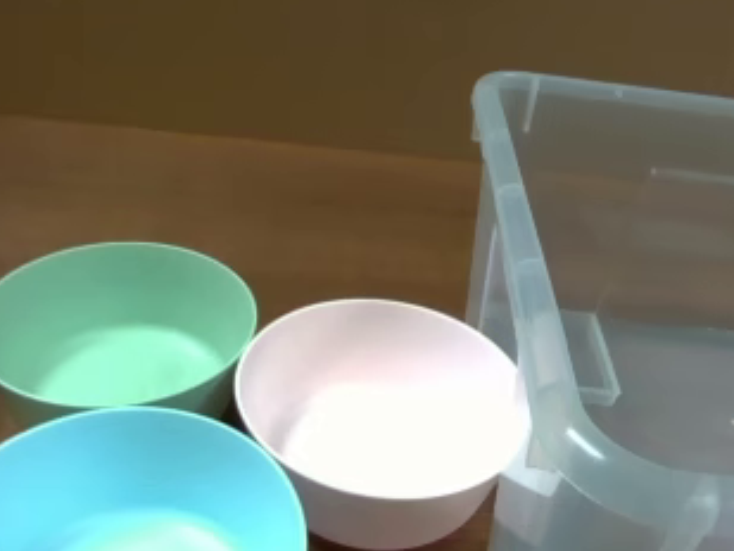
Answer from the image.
**Given the spot at (148, 528) and the spot at (100, 157), return the one farther from the camera. Use a full sentence.**
In terms of distance to the camera, between the spot at (148, 528) and the spot at (100, 157) the larger belongs to the spot at (100, 157).

**Estimate depth: the spot at (680, 20). Measure in m. Round it. Use a full sentence.**
In this image, the depth of the spot at (680, 20) is roughly 0.56 m.

**In this picture, how far from the camera is the spot at (148, 457)? Measure in m. Round it. Use a full sentence.**
Looking through the camera, the spot at (148, 457) is about 0.29 m away.

**Is the distance from the camera to the spot at (34, 476) smaller than the distance from the camera to the spot at (136, 343)? Yes or no?**
Yes.

